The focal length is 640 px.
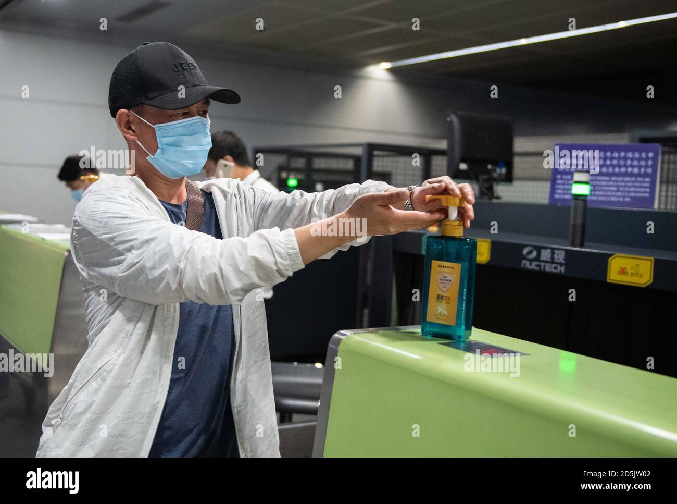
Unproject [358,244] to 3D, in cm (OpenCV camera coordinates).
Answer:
(3, -1, 105)

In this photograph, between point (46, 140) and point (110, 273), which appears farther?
point (46, 140)

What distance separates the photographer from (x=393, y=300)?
9.61 ft

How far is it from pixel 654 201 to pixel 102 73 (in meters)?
5.70

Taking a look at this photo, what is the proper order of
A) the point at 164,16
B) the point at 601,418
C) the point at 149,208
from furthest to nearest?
the point at 164,16 > the point at 149,208 > the point at 601,418

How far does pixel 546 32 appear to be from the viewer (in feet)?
20.4

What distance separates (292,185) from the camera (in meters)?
5.16

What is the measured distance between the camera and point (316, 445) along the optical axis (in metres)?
1.01

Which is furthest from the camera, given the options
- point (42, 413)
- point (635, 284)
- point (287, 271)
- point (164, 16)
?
point (164, 16)

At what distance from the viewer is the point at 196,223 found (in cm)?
119

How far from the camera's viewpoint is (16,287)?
3254mm

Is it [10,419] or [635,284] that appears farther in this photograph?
[10,419]

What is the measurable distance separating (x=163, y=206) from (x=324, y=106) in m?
7.11

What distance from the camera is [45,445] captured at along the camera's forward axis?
1.08 meters

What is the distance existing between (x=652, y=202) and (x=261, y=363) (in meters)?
2.20

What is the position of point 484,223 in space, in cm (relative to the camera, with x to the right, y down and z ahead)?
(72, -14, 316)

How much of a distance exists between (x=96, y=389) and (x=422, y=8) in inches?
197

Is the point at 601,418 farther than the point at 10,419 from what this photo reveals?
No

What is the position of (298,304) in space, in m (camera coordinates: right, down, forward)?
(-0.25, 0.33, 4.02)

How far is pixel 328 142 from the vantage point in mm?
8156

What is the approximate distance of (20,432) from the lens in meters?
2.59

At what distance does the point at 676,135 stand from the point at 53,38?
5675mm

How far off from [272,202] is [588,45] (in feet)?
21.2
